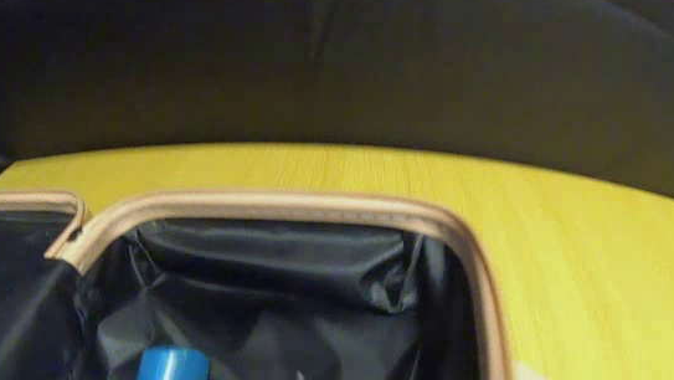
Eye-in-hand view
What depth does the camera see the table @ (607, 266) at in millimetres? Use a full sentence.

From the lens, the table @ (607, 266) is about 300 millimeters away.

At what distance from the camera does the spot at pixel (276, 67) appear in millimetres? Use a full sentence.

The distance from the camera to the spot at pixel (276, 67) comes out to 340 millimeters.

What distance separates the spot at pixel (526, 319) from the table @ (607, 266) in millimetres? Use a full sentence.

The spot at pixel (526, 319) and the table @ (607, 266) are 133 millimeters apart.

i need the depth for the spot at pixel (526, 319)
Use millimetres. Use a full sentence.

The distance from the camera to the spot at pixel (526, 319) comes out to 244 millimeters.

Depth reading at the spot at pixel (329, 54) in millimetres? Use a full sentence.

Along the camera's viewing axis, the spot at pixel (329, 54) is 328 millimeters out.

